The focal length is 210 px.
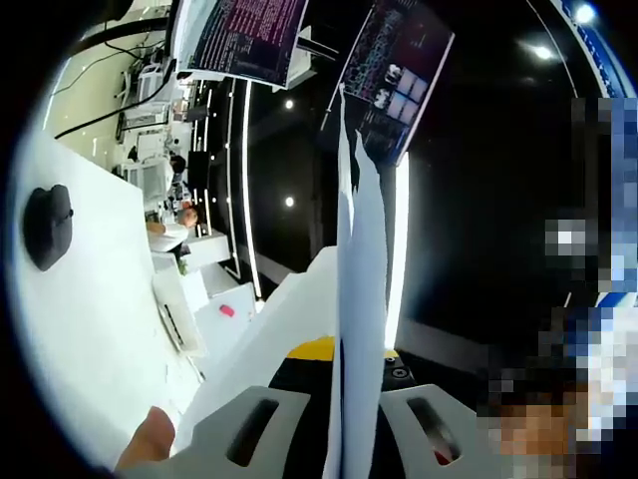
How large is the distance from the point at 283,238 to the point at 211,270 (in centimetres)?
362.8

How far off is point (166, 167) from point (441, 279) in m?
3.23

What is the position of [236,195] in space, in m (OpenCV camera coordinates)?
(-2.416, -1.094, 4.571)

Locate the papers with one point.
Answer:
(359, 299)

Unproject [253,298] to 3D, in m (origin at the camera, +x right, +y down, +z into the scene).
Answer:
(-0.589, 0.411, 1.363)

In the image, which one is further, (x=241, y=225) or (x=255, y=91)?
(x=241, y=225)

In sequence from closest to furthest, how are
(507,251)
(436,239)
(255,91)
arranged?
(507,251), (436,239), (255,91)

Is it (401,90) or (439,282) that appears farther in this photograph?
(439,282)

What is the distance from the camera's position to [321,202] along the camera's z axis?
2.93 meters

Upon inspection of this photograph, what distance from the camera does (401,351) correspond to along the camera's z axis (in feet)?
8.10

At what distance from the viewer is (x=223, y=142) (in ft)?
15.44

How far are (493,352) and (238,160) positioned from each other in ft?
18.93

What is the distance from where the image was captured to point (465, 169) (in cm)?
160.8

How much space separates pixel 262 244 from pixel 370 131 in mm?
3979

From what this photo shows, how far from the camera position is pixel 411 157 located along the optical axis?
1.92 m

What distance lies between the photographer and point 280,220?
360.0 cm

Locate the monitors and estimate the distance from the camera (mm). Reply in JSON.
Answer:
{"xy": [394, 75], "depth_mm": 448}

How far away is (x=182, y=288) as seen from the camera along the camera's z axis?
0.68 metres

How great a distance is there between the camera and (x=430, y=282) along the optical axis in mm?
2077
